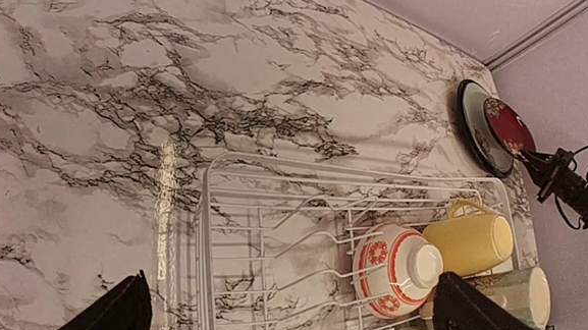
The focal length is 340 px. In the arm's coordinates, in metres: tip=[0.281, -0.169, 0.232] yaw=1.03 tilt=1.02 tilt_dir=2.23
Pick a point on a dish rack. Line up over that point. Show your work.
Dish rack: at (268, 210)
Going straight down, the gripper lands at: (163, 285)
Gap right in the picture: about 0.103 m
Gap up in the picture: about 0.084 m
Picture right, in the arm's axes = (cos(yaw), sin(yaw)) = (cos(1.03), sin(1.03)) = (0.515, 0.857)
Picture up, in the arm's axes = (-sin(yaw), cos(yaw)) = (-0.857, 0.515)
Move = gap right * picture right + gap up * picture up = 0.103 * (0.515, 0.857) + 0.084 * (-0.857, 0.515) = (-0.019, 0.132) m
Goal = tip + move = (0.281, -0.169) + (-0.019, 0.132) = (0.262, -0.037) m
Length of the move = sqrt((-0.019)^2 + 0.132^2) = 0.133 m
Lined up already (within 0.02 m)? 0.133 >= 0.02, so no
